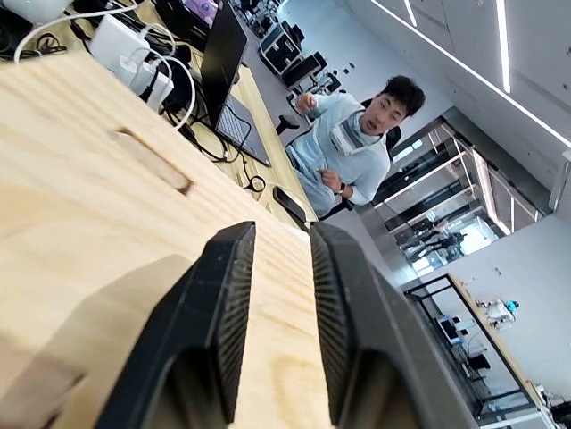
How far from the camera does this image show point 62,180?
9.7cm

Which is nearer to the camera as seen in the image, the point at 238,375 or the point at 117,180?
the point at 238,375

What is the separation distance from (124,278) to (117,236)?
0.054 ft

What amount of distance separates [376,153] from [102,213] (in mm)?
1323

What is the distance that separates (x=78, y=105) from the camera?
0.121 meters

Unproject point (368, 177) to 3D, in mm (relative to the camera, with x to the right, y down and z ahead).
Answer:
(416, -221, 1332)

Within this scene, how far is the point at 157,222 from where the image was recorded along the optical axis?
116 mm

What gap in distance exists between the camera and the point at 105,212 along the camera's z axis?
0.336 feet

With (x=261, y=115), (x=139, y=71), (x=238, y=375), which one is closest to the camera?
(x=238, y=375)

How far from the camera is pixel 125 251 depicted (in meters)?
0.099

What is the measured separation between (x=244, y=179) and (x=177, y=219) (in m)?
0.590

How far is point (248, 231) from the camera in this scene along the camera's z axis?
85 millimetres

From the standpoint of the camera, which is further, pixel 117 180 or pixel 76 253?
pixel 117 180

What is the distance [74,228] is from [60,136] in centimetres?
4.2

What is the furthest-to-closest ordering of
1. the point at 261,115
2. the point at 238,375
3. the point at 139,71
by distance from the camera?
the point at 261,115 → the point at 139,71 → the point at 238,375

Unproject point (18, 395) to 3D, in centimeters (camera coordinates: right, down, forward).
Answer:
(-6.7, 4.4, 6.7)

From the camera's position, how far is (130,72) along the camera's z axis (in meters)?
0.456

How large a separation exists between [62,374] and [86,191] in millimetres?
61

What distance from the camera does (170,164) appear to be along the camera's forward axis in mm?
145

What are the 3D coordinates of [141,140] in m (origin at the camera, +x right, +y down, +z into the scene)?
(-0.072, -0.041, 0.138)

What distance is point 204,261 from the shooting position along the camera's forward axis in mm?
68

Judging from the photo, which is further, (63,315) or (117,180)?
(117,180)

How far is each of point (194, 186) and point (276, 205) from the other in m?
0.607
